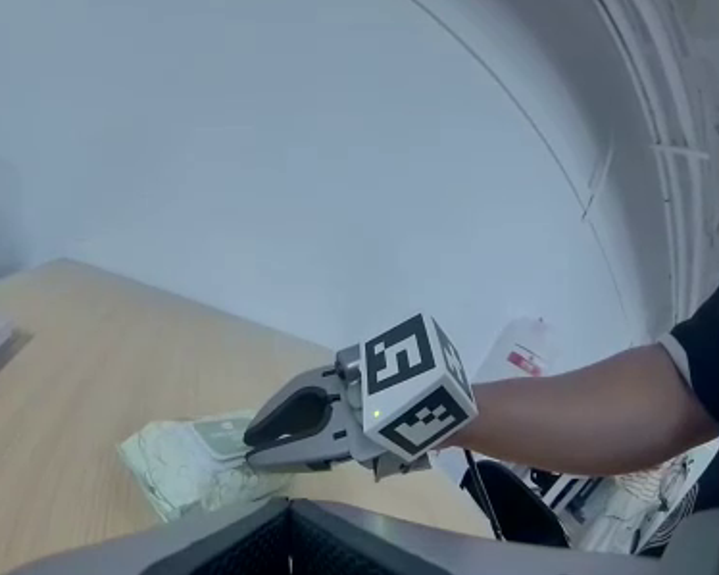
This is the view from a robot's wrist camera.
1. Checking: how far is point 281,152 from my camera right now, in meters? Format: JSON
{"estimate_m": 0.886}
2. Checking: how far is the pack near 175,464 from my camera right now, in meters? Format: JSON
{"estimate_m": 0.183}
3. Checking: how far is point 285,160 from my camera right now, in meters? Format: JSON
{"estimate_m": 0.896}
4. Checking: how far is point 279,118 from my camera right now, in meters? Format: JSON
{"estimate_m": 0.861}
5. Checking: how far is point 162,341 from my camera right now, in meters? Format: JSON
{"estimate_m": 0.479}
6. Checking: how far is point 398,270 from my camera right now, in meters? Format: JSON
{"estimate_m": 1.182}
